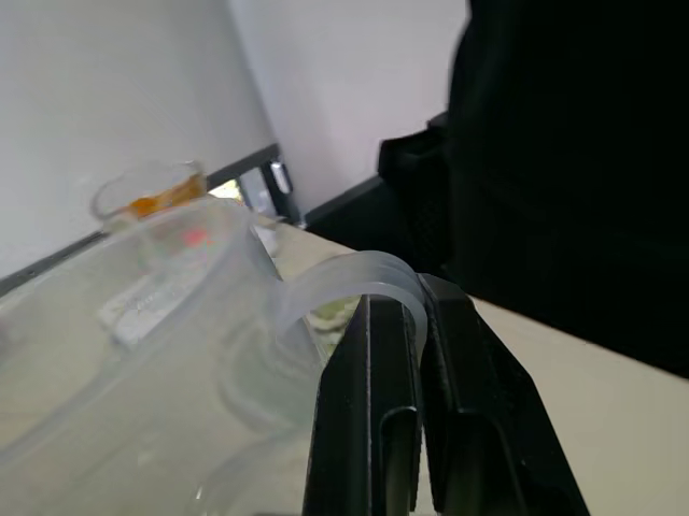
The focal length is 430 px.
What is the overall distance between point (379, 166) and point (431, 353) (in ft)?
2.350

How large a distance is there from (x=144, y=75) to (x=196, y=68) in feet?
0.328

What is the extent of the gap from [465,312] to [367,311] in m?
0.017

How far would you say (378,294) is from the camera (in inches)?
3.19

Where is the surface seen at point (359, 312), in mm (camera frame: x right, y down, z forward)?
(3, 9, 76)

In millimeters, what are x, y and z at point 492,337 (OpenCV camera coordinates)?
(25, 13, 71)

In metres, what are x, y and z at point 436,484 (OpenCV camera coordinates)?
(0.015, 0.035, 0.066)

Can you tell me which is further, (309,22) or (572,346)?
(309,22)

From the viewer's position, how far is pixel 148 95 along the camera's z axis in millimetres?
799

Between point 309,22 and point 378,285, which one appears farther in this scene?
point 309,22

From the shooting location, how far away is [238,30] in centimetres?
82.4

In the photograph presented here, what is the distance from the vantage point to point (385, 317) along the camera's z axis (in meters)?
0.074

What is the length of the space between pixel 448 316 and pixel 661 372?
0.274 m

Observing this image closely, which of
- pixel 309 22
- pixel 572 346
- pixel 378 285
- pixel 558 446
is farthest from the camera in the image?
pixel 309 22

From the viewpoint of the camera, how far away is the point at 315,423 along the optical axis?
6.0 centimetres

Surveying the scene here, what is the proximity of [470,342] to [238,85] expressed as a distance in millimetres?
944

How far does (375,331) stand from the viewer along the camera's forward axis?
71mm

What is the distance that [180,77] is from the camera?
0.823m

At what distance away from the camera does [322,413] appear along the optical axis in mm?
61

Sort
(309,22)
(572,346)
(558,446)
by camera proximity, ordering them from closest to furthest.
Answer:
(558,446) < (572,346) < (309,22)

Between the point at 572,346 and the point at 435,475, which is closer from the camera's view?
the point at 435,475

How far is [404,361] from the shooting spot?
65mm
